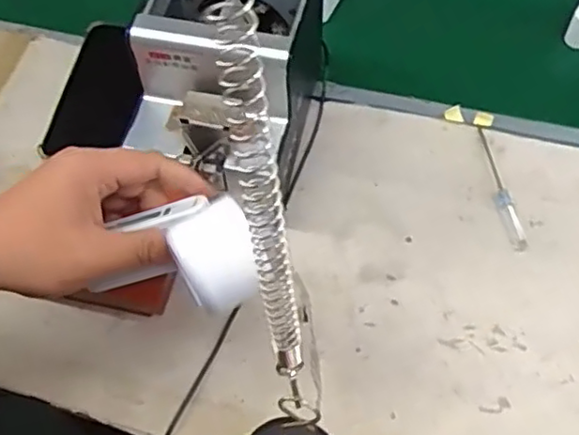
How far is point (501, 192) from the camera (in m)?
0.55
